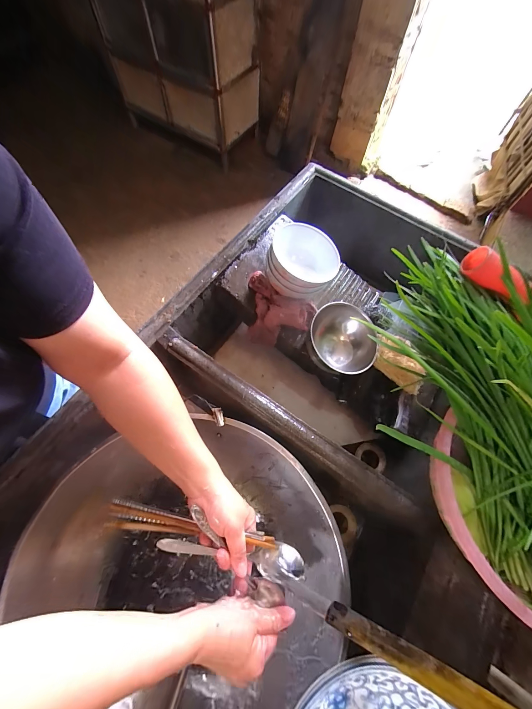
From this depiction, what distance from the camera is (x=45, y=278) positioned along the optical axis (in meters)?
0.210

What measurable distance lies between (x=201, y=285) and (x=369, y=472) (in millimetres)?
379

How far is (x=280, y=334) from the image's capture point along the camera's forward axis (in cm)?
46.7

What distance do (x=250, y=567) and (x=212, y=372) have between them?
0.835 feet

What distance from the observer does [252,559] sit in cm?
33.8

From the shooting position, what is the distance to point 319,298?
53.1 centimetres

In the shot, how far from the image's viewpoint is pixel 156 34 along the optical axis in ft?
5.913

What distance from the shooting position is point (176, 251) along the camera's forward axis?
4.546ft

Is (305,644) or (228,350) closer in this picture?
(305,644)

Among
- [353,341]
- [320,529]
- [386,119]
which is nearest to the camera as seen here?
[320,529]

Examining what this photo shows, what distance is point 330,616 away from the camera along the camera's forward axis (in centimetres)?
27.5

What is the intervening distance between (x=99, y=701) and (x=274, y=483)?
0.262 meters

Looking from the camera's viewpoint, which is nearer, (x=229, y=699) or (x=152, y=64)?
(x=229, y=699)

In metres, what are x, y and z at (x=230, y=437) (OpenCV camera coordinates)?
(-0.053, 0.125, 0.415)

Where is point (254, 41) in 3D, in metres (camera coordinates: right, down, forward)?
(-0.070, -1.883, 1.657)

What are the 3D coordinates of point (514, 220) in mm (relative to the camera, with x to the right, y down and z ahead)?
(1431, -775, 1589)

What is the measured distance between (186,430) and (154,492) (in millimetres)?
188

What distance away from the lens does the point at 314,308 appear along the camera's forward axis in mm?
477

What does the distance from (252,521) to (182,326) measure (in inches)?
11.96

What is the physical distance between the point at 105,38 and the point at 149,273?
59.82 inches

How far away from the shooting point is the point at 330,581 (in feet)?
1.208

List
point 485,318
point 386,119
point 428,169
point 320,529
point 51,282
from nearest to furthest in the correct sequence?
point 51,282 < point 485,318 < point 320,529 < point 386,119 < point 428,169

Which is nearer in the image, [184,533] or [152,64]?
[184,533]
